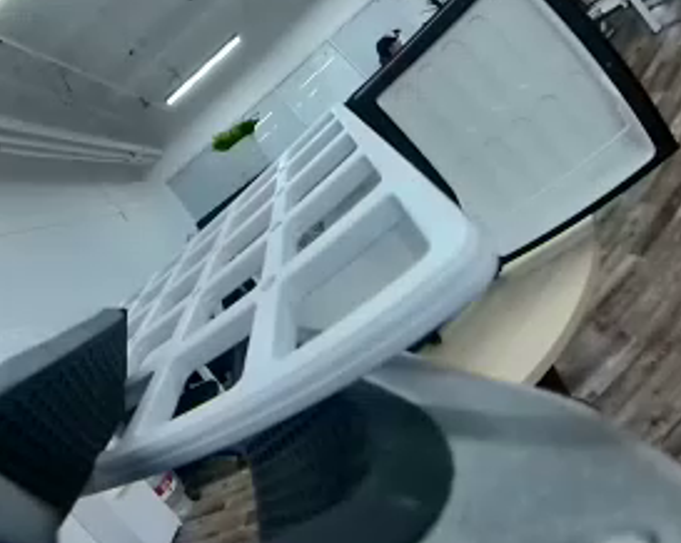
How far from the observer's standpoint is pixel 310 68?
493.0 cm

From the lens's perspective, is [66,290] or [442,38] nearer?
[442,38]

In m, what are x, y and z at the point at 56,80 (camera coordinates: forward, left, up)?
(2.747, 2.862, 1.852)

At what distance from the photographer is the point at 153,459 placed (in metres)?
0.083

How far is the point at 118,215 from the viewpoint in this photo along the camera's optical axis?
12.202 feet

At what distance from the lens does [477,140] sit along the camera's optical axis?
0.719 metres

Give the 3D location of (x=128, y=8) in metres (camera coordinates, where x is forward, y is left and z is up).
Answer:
(2.775, 2.050, 2.667)

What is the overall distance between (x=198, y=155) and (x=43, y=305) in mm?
3490

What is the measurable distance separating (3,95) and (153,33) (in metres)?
2.125

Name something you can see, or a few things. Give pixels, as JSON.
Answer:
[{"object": "shelf", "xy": [328, 265]}]

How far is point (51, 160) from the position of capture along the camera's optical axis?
2943 millimetres

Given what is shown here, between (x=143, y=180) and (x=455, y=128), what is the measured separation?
16.701 feet

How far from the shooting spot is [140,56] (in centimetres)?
370.6

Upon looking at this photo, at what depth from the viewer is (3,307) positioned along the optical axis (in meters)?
1.867

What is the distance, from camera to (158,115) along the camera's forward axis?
4858 millimetres

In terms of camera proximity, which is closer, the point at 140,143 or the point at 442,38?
the point at 442,38

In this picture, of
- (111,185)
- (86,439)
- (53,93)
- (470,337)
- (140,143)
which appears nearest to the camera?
(86,439)

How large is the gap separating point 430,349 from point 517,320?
17.8cm
